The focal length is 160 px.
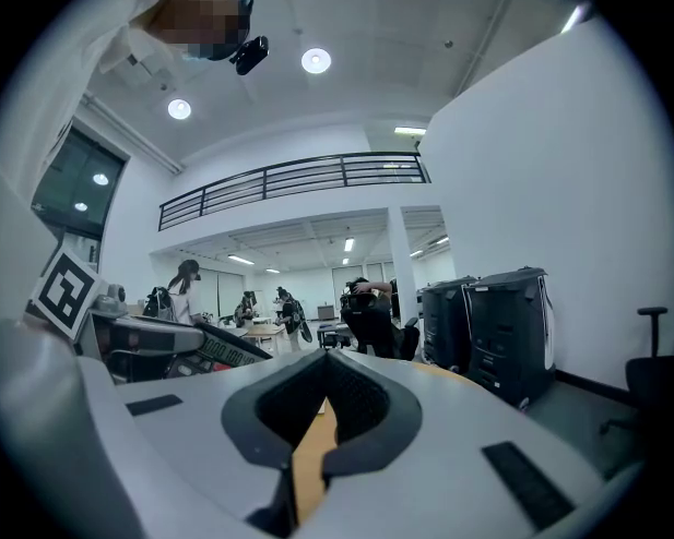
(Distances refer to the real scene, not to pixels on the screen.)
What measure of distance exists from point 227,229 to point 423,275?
5.337 meters

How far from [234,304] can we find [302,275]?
8.517 ft

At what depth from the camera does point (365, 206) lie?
2358mm

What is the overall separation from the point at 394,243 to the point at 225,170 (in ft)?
11.812

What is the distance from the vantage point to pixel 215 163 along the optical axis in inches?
107.69

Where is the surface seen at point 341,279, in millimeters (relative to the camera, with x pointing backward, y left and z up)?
(-5332, -142, -339)

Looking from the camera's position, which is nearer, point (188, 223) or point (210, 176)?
point (188, 223)

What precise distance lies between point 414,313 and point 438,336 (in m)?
0.631

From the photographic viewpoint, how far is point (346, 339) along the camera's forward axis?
8.359ft

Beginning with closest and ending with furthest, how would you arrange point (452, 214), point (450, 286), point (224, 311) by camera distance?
point (450, 286) < point (452, 214) < point (224, 311)

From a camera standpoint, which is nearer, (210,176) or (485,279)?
(485,279)

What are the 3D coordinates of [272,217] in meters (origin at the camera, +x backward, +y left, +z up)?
(-2.315, 0.969, 0.779)

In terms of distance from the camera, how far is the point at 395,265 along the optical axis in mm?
2342

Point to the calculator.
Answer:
(229, 352)

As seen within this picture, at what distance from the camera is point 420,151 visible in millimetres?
2538

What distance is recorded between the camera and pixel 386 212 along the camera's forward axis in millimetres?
2447

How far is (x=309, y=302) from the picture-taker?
5.133m

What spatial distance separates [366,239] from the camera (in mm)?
4011
